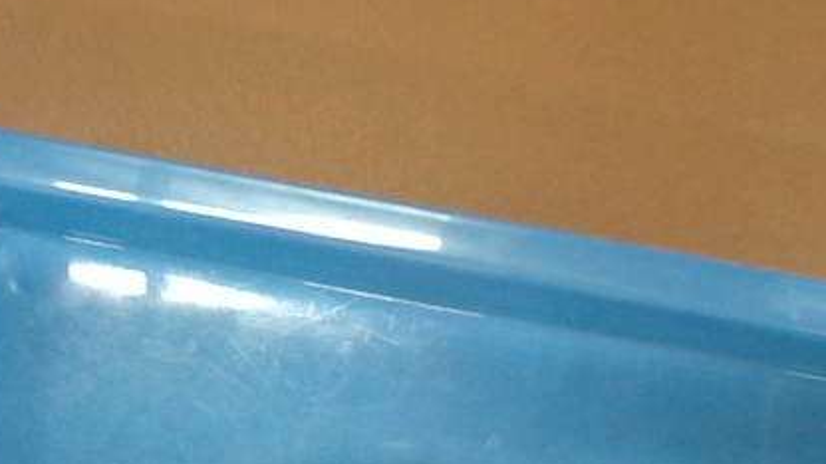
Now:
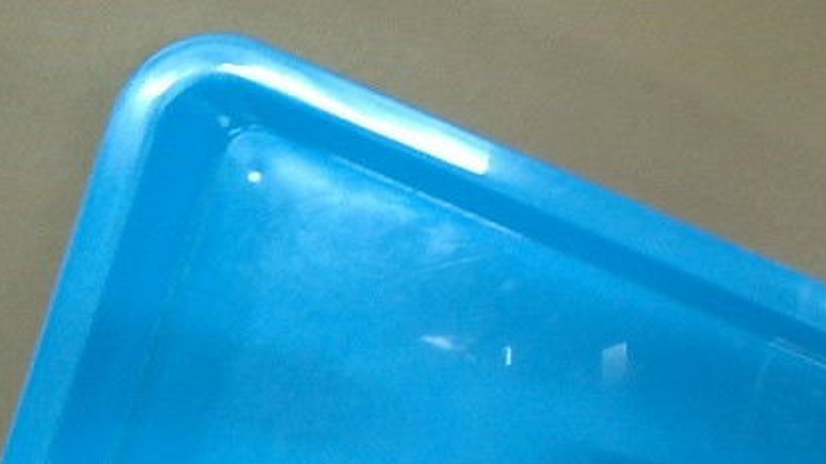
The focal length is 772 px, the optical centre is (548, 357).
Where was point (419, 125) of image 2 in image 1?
[170, 176]
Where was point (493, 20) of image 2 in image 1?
[262, 46]
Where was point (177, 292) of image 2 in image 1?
out of view
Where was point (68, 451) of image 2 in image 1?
out of view
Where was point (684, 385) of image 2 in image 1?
[589, 426]
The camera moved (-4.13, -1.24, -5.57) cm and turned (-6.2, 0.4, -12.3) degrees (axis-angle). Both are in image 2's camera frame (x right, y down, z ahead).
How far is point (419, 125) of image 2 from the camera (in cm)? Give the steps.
In image 1: (170, 176)
Lens distortion: small
Corrected for the turn = (170, 176) rotated by (6.2, -0.4, 12.3) degrees = (207, 4)
Shift in x = 207 − 419 = -212 px
Pixels from centre = 207 − 548 = -341 px
Depth = (focal length × move right − pixels from centre × move ahead) ÷ shift = (772 × (-4.13) − (-341) × (-5.57)) ÷ (-212) = (-3188.36 − 1899.37) ÷ (-212) = -5087.73 ÷ (-212) = 24.0 cm
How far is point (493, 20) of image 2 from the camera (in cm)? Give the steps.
In image 1: (262, 46)
Lens distortion: small
Corrected for the turn = (262, 46) rotated by (6.2, -0.4, 12.3) degrees = (326, -115)
Shift in x = 326 − 493 = -167 px
Pixels from centre = 326 − 548 = -222 px
Depth = (focal length × move right − pixels from centre × move ahead) ÷ shift = (772 × (-4.13) − (-222) × (-5.57)) ÷ (-167) = (-3188.36 − 1236.54) ÷ (-167) = -4424.9 ÷ (-167) = 26.5 cm
